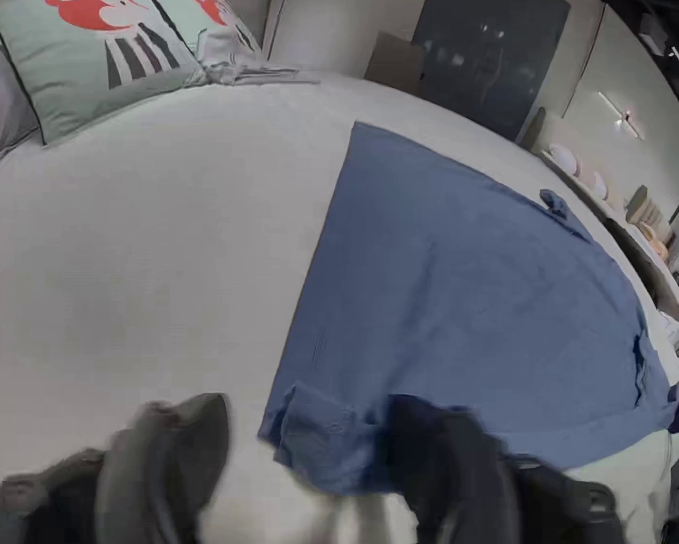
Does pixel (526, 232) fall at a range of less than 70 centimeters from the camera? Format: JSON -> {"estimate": true}
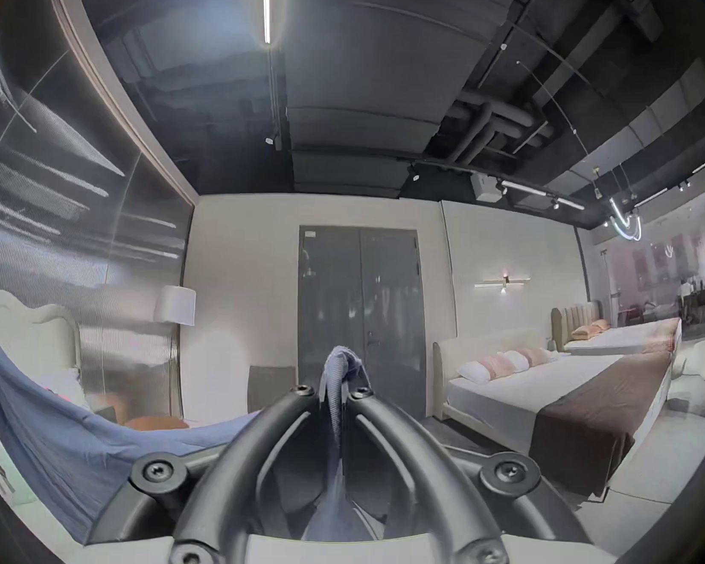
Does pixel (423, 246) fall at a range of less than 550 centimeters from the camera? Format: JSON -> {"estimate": true}
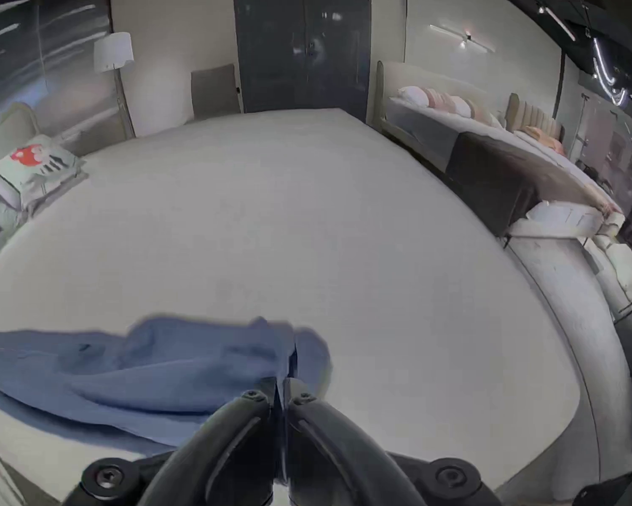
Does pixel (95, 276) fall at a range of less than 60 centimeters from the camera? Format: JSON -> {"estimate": true}
